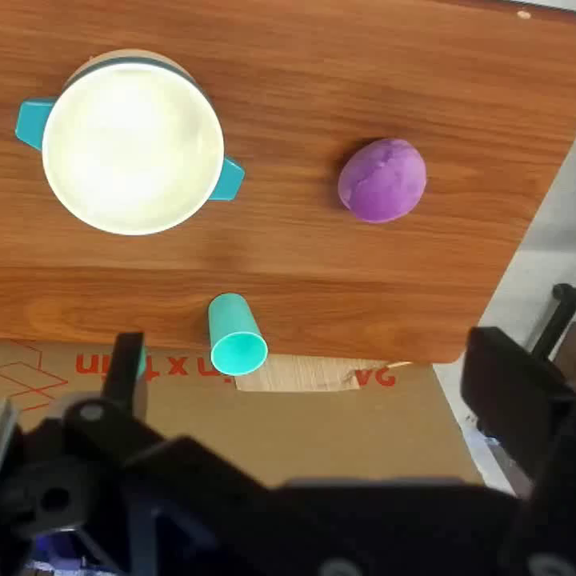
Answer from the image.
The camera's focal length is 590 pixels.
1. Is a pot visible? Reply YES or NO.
YES.
